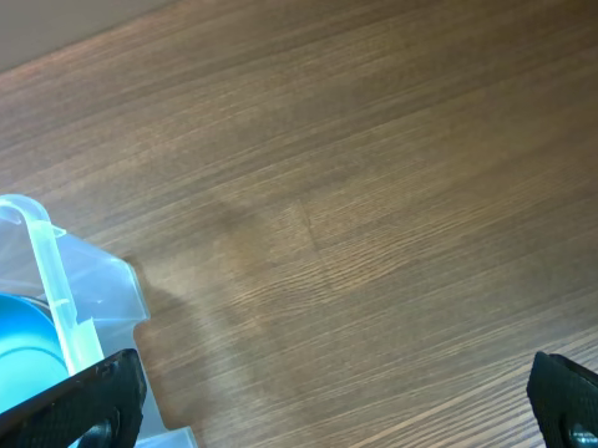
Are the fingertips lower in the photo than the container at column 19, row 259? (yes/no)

yes

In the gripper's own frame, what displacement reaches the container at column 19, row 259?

left 0.263 m, then down 0.089 m, then forward 0.205 m

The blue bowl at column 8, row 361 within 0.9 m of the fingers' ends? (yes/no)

yes

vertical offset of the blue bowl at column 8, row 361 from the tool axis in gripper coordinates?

down 0.190 m

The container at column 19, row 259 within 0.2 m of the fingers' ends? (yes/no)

no

